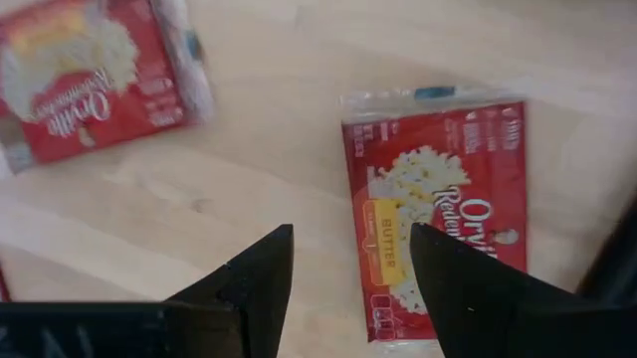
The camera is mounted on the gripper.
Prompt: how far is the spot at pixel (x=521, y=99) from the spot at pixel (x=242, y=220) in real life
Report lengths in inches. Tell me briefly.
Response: Estimated: 7.7 inches.

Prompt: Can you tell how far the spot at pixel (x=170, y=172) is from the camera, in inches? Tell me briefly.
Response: Roughly 9.4 inches.

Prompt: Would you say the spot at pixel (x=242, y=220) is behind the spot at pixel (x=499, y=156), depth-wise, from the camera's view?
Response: yep

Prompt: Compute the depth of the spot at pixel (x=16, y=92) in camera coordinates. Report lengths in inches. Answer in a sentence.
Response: It's roughly 9.0 inches from the lens.

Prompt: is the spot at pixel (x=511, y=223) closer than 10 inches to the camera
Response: yep

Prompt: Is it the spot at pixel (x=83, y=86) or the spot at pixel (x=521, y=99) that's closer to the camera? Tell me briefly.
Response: Going with the spot at pixel (x=521, y=99).

